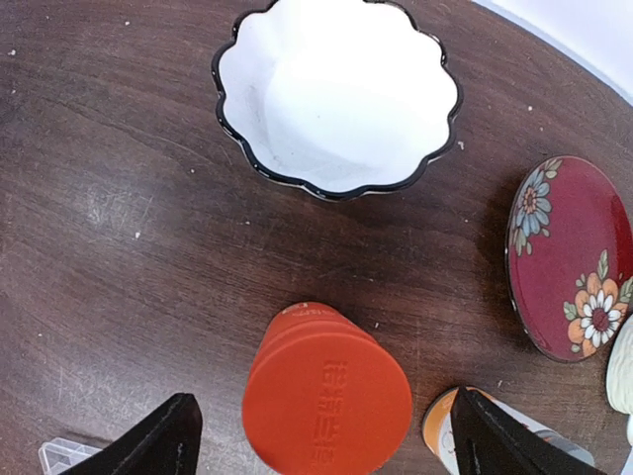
**Can you tell me which is farther away, the surface at x=396, y=88 or the surface at x=474, y=33?**
The surface at x=474, y=33

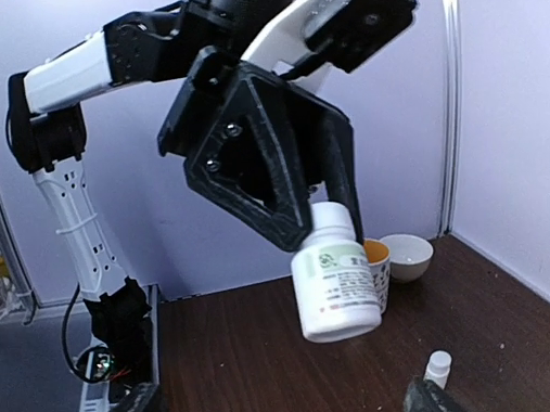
**Can you tell me which is farther away, the surface at x=512, y=384 or the surface at x=341, y=33?**
The surface at x=512, y=384

